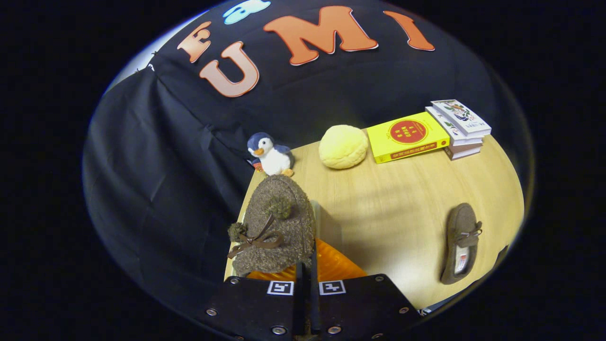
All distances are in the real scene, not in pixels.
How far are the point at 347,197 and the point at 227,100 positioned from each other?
76.9cm

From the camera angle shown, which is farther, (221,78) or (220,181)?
(220,181)

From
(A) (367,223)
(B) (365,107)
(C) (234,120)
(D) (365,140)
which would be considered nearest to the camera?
(A) (367,223)

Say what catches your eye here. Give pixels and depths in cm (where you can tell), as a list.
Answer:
- wooden table [397,203]: 35.4 cm
- orange ribbed storage box [338,267]: 8.8 cm
- yellow round cushion [343,146]: 44.0 cm
- brown fuzzy shoe [277,222]
- penguin plush [270,155]: 56.8 cm
- yellow book [407,136]: 40.6 cm

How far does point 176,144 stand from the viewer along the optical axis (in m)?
0.630

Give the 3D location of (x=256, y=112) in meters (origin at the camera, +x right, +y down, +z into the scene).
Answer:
(-0.255, -0.372, 0.693)

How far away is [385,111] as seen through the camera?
0.545 meters

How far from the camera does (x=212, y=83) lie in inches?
20.88

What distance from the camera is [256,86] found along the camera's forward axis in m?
0.558

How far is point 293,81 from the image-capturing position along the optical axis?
517 millimetres

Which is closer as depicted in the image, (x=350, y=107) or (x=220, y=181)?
(x=350, y=107)

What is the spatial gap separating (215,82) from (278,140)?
20.39 inches

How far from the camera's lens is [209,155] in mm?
777

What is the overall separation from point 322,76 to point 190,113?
30.25 inches

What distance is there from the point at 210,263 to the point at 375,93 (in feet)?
3.942

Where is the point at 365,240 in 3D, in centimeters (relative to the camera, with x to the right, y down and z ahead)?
(14.4, 18.0, 33.3)

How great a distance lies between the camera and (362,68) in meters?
0.408

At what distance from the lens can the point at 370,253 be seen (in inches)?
11.99
